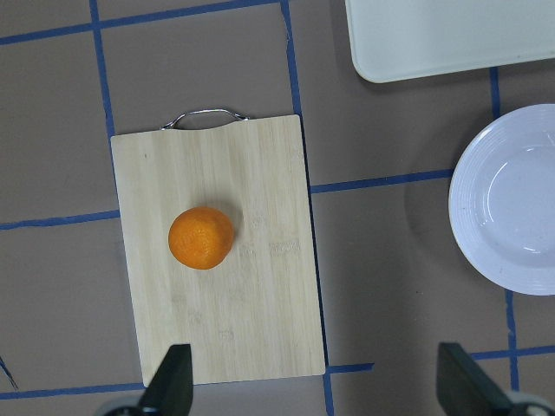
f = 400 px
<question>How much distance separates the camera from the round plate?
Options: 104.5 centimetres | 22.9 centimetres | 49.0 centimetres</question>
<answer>49.0 centimetres</answer>
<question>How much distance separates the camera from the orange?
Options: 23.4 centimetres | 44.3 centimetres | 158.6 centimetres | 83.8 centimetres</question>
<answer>44.3 centimetres</answer>
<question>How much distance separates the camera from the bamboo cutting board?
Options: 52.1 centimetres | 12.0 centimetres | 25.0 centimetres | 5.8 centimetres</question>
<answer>52.1 centimetres</answer>
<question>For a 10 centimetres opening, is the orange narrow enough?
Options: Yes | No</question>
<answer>Yes</answer>
